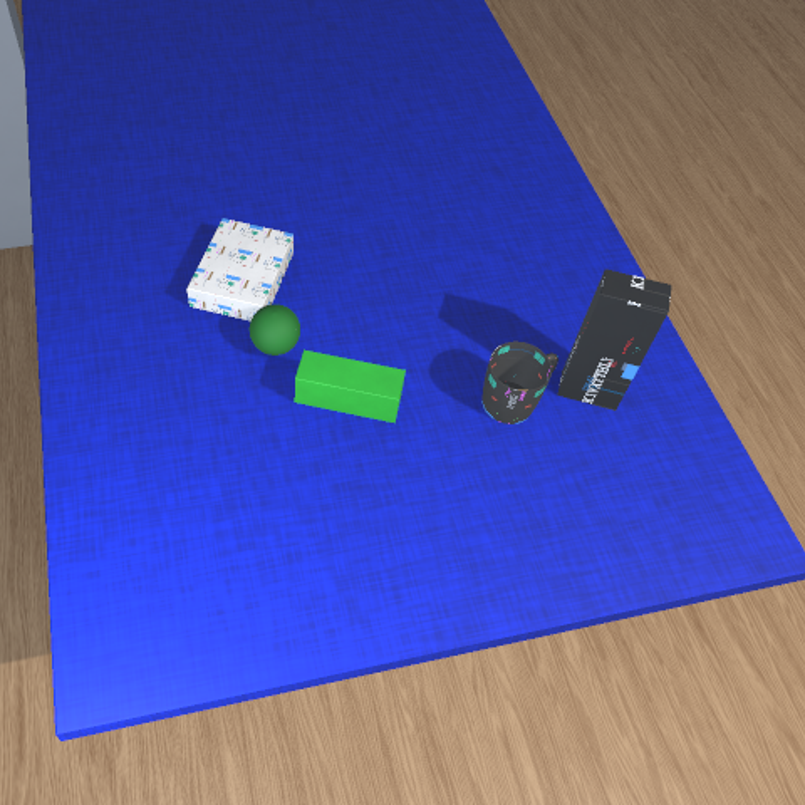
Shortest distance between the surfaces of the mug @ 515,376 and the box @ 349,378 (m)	0.100 metres
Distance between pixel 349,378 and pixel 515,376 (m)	0.224 metres
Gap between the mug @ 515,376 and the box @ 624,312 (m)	0.013 metres
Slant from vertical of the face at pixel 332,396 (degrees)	0 degrees
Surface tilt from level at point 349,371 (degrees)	0 degrees
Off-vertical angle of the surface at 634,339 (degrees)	0 degrees
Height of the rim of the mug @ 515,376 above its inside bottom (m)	0.075 metres
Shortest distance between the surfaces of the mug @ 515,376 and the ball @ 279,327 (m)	0.244 metres
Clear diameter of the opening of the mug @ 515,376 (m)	0.073 metres
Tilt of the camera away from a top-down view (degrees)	36 degrees
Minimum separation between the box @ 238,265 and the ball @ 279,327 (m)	0.008 metres
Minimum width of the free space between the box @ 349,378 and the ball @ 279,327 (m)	0.027 metres
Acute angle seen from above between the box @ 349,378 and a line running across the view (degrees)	10 degrees
